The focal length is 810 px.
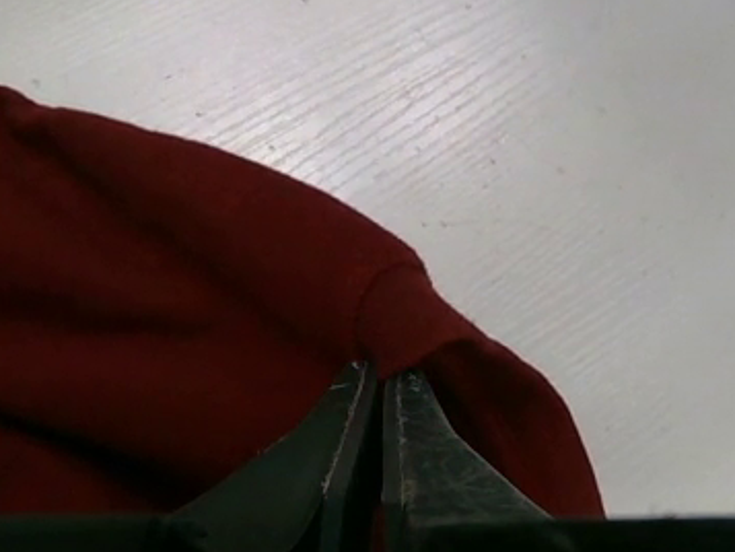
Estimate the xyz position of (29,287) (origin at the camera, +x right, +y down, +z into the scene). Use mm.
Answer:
(-87, 3, 212)

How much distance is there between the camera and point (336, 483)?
3.53 inches

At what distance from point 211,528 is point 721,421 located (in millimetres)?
260

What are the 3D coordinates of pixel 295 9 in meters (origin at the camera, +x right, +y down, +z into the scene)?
(-0.027, -0.101, 0.309)

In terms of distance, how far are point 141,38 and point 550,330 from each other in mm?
183

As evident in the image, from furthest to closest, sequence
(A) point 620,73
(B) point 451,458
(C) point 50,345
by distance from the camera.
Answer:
(A) point 620,73 > (C) point 50,345 > (B) point 451,458

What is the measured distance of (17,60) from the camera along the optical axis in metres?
0.291

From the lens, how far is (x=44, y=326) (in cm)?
21.7

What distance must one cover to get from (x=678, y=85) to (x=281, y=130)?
16.1 cm

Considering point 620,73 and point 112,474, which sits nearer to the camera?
point 112,474

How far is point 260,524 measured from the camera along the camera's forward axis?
0.248ft

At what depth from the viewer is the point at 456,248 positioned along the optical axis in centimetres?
29.3

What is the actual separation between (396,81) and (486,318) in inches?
3.78

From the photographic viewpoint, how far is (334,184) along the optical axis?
29.4cm

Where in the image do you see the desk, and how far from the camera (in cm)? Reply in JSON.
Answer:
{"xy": [674, 157], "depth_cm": 31.2}

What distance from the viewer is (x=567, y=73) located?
31.6 cm

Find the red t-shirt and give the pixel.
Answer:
(58,283)

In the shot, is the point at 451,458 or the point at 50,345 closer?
the point at 451,458

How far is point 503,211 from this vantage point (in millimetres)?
299
